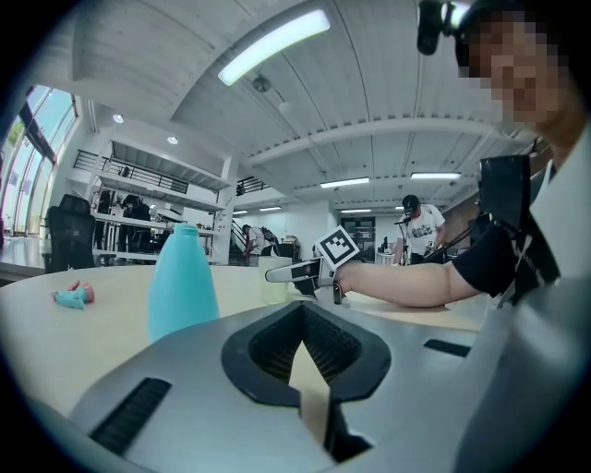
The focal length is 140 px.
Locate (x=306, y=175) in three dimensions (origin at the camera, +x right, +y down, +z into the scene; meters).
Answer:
(0.197, -1.591, 3.520)

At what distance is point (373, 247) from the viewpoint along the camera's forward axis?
5.237 metres

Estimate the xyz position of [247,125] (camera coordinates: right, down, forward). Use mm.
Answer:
(-850, -1846, 1908)

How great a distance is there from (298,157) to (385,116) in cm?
183.6

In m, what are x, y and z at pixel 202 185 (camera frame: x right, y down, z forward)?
(-1.669, -0.869, 2.074)

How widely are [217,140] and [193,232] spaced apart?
121.28 inches

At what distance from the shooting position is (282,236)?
209.29 inches

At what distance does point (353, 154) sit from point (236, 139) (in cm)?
232.3

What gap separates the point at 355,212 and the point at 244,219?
471.9cm

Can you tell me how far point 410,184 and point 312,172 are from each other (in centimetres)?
282.2

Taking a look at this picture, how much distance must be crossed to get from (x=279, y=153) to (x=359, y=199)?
3509 mm

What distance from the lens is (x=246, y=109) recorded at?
1.587 m

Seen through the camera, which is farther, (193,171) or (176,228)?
(193,171)

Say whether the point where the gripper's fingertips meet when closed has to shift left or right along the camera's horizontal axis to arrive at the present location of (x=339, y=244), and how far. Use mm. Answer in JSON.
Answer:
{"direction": "right", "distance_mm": 68}

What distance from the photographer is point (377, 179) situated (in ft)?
10.856

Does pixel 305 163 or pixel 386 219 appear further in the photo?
pixel 386 219

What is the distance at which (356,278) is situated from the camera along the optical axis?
0.858 feet

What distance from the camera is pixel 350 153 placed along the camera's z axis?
2.513 metres

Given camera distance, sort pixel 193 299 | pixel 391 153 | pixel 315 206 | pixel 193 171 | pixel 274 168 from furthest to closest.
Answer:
pixel 315 206, pixel 274 168, pixel 391 153, pixel 193 171, pixel 193 299

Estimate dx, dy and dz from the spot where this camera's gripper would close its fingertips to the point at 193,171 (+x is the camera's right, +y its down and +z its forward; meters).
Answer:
(-1.486, -0.950, 1.478)

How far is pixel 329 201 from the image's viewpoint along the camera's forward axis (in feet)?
16.094

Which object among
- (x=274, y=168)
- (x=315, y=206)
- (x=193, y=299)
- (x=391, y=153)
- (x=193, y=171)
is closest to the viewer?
(x=193, y=299)

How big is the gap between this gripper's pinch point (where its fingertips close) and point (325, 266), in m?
0.145

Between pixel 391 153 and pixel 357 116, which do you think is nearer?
pixel 357 116

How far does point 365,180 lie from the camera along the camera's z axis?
2759 millimetres

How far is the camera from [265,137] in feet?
7.284

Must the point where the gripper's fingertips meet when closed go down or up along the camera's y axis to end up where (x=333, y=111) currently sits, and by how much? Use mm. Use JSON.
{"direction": "up", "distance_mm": 1841}
